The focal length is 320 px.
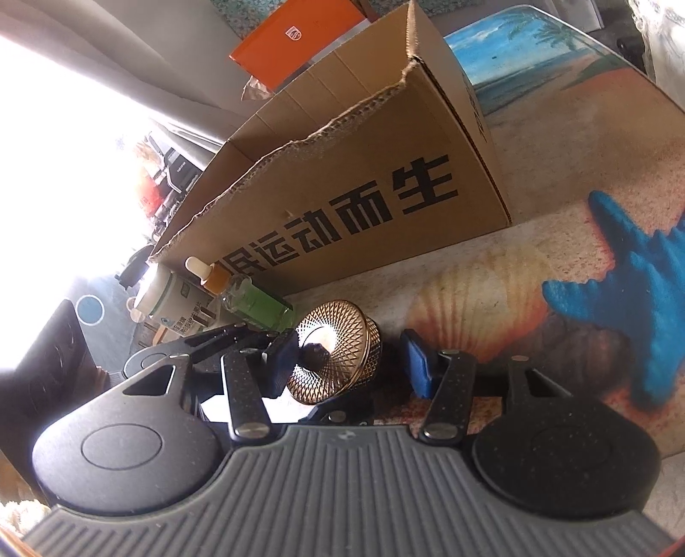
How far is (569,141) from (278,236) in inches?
8.65

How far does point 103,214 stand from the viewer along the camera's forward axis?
6.229 ft

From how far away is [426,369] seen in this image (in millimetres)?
97

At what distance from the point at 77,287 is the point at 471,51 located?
250.7 centimetres

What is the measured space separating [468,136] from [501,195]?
0.05m

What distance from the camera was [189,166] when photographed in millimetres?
1701

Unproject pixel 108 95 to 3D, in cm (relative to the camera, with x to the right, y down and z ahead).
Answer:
(-108.5, -75.8, 100.9)

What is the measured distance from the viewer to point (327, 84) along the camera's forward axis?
0.33 m

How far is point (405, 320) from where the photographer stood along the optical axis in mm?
193

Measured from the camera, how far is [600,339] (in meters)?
0.11

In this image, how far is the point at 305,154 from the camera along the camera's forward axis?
155 mm

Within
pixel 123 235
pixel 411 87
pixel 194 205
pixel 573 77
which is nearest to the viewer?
pixel 411 87

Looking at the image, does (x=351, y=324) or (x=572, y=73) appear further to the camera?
(x=572, y=73)

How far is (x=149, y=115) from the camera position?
1.14 metres

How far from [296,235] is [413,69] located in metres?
0.14

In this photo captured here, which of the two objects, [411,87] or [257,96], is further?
[257,96]

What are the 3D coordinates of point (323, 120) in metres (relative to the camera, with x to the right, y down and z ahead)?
(-0.029, -0.176, 0.373)

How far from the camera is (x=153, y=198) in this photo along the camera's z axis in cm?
180.7

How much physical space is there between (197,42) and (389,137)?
1690mm

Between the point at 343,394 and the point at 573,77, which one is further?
the point at 573,77

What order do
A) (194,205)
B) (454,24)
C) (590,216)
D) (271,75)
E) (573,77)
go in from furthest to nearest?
(454,24) > (271,75) > (194,205) > (573,77) > (590,216)

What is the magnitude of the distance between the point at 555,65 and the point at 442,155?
22.7 cm

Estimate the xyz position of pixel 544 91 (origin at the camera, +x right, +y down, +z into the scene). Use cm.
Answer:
(17.5, -15.0, 21.4)
